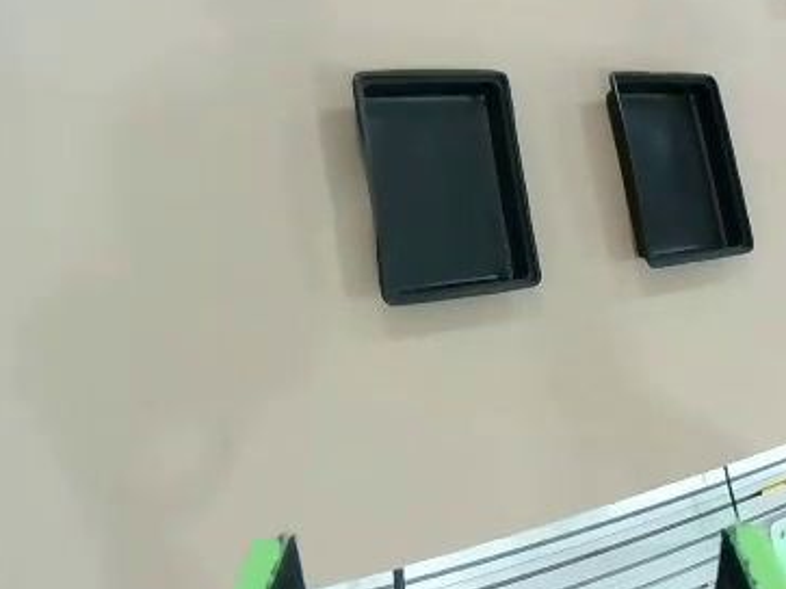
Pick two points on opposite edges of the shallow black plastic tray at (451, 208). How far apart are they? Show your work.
Physical size ≈ 12.7 cm
Edges: (371, 190), (519, 170)
Size in pixels = sqrt((519 - 371)^2 + (190 - 170)^2) = 149 px
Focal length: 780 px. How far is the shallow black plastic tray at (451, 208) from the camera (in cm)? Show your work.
Distance = focal length * physical size / size in pixels = 780 * 12.7 / 149 = 66.5 cm
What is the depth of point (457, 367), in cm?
64.1
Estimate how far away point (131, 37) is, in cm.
54.2
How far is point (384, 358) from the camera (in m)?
0.614
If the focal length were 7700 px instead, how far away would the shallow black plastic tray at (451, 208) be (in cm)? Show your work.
Distance = focal length * physical size / size in pixels = 7700 * 12.7 / 149 = 656.3 cm
